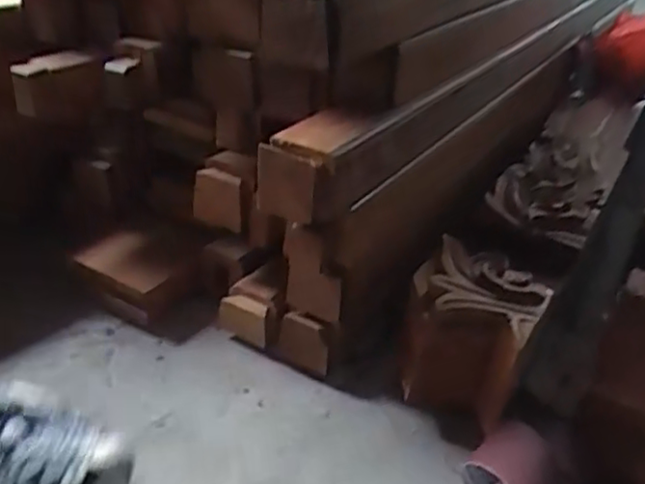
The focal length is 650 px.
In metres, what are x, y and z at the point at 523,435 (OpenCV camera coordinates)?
(0.259, 0.250, 0.843)

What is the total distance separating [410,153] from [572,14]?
3.300 feet

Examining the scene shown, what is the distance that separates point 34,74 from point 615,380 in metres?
1.002

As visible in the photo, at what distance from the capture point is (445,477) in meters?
0.898

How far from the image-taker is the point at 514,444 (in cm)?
83.2

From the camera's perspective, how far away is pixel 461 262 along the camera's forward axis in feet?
3.379

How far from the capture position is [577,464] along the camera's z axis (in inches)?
32.97

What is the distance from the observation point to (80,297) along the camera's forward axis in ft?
4.026

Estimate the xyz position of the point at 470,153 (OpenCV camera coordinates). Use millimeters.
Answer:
(284, -169, 1248)

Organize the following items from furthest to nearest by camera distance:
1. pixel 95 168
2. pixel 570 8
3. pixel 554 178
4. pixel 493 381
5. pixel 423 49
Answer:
pixel 570 8
pixel 554 178
pixel 95 168
pixel 423 49
pixel 493 381

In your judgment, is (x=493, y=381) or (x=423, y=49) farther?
(x=423, y=49)

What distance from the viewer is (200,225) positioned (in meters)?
1.145

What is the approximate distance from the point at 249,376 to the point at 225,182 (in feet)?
1.015

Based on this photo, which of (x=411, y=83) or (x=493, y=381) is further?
(x=411, y=83)

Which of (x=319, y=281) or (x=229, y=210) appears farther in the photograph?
(x=229, y=210)

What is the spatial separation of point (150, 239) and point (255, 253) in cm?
22.1

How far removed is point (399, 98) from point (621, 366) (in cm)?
53.6

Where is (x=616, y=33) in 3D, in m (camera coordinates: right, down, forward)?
(0.953, -0.677, 2.109)

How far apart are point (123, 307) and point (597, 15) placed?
171.4cm

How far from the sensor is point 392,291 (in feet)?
3.519

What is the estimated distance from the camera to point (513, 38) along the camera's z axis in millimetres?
1300

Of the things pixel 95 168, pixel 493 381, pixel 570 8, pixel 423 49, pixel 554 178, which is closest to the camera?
pixel 493 381

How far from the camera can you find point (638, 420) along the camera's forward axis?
0.870 m
